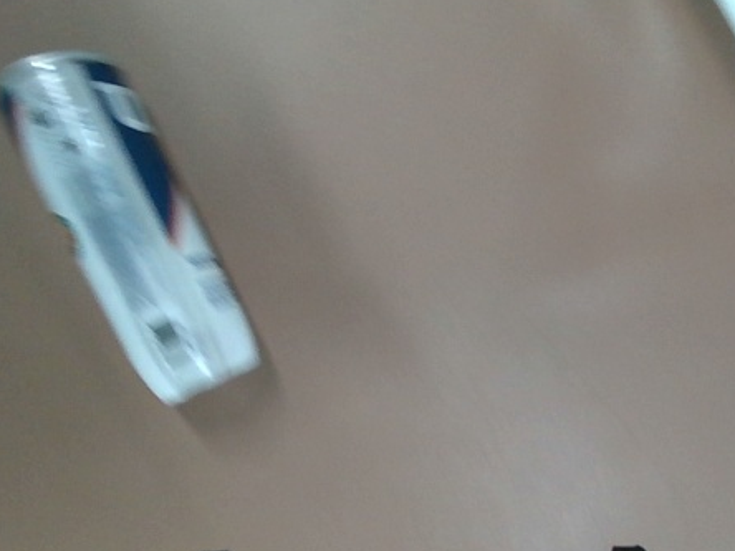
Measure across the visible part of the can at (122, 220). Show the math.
Real span ≈ 6.8 cm
Edge pixels: (75, 244), (183, 190)
Span in the image = √((183 - 75)² + (244 - 190)²) = 121 px
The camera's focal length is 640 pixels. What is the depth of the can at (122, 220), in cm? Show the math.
Depth = focal length × real span / span in the image = 640 × 6.8 / 121 = 36.0 cm
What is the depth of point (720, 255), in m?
0.492
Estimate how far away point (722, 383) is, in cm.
49.4
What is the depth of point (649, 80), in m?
0.483
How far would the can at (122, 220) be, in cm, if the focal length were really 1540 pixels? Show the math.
Depth = focal length × real span / span in the image = 1540 × 6.8 / 121 = 86.5 cm
